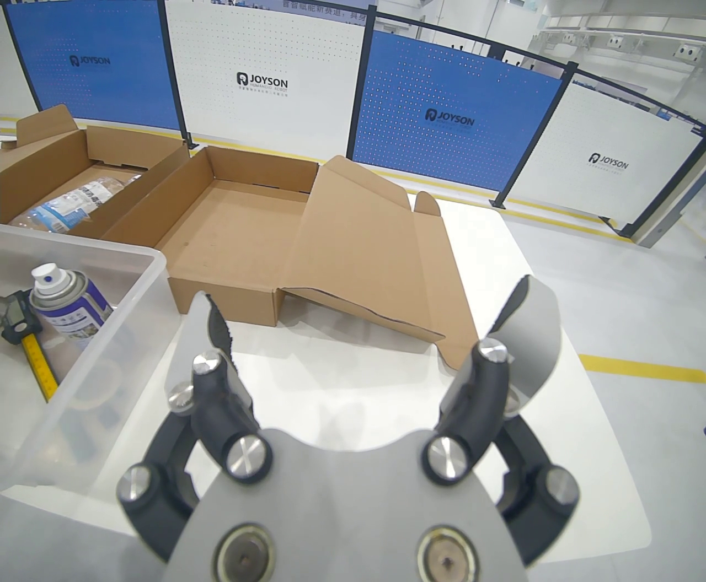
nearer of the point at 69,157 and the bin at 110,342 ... bin at 110,342
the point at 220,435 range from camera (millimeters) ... 63
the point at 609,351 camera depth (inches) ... 56.2
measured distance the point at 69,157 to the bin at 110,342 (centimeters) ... 50.7
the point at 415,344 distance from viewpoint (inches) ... 13.2
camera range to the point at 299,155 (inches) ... 97.0
